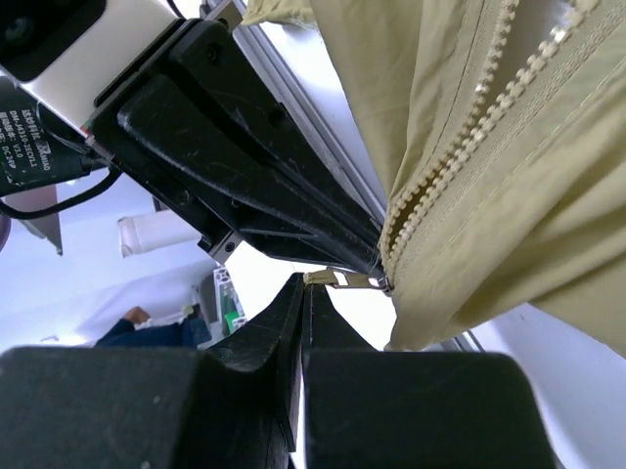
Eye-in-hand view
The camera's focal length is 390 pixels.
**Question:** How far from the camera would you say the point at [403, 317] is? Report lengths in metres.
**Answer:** 0.133 m

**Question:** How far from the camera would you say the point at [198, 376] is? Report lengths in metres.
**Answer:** 0.033 m

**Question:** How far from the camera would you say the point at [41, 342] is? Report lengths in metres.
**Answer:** 2.293 m

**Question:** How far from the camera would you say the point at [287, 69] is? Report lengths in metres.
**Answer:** 0.301 m

